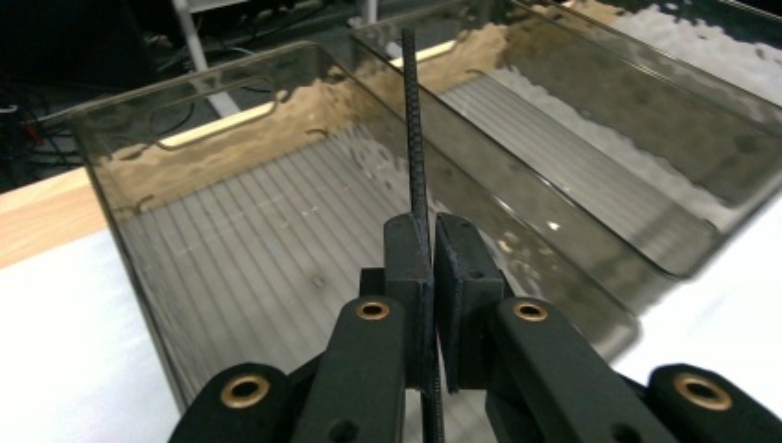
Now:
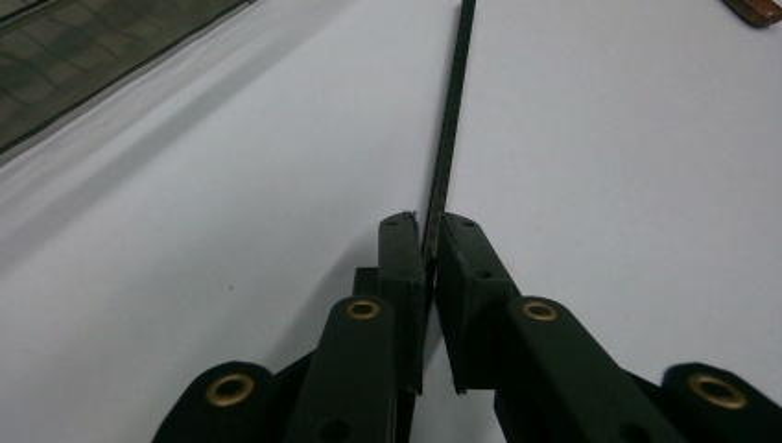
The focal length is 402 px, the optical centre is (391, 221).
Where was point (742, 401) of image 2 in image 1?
on the gripper
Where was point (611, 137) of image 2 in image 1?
out of view
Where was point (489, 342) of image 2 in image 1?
on the gripper
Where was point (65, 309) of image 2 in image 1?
out of view
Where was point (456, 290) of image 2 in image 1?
on the gripper
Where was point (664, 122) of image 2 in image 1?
out of view
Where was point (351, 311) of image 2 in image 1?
on the gripper
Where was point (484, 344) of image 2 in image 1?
on the gripper
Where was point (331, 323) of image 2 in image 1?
on the gripper
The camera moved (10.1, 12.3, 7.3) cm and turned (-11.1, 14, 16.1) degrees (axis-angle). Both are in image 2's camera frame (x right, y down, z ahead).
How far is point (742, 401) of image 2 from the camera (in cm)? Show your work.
Match in image 1: it moves with the camera, so can't triangulate
Estimated depth ≈ 5.2 cm
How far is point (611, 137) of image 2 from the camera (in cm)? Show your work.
Match in image 1: out of view, so can't triangulate
Estimated depth ≈ 15.0 cm
